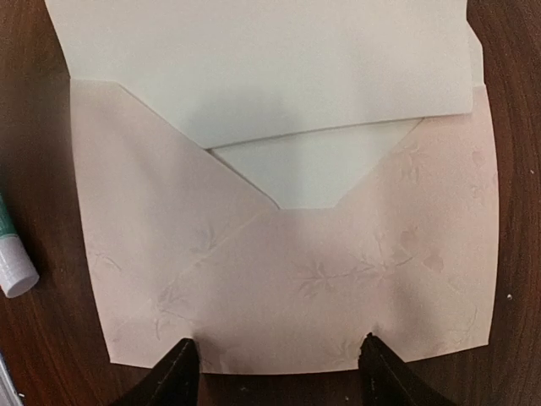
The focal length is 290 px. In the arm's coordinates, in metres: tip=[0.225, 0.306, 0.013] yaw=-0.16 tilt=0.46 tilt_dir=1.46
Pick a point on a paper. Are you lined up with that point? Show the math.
Paper: at (233, 71)
Where the gripper would land: (279, 351)
Offset right in the image ≈ -0.013 m
Offset up in the image ≈ 0.099 m
Image right, in the arm's axes = (cos(yaw), sin(yaw)) = (cos(-0.16), sin(-0.16)) = (0.987, -0.159)
Image up, in the arm's axes = (-sin(yaw), cos(yaw)) = (0.159, 0.987)
Move = offset right × image right + offset up × image up = -0.013 × (0.987, -0.159) + 0.099 × (0.159, 0.987) = (0.003, 0.100) m
Goal = tip + move = (0.225, 0.306) + (0.003, 0.100) = (0.228, 0.406) m
Length of the move = √(0.003² + 0.100²) = 0.100 m
Lined up (within 0.02 m)? 0.100 ≥ 0.02, so no
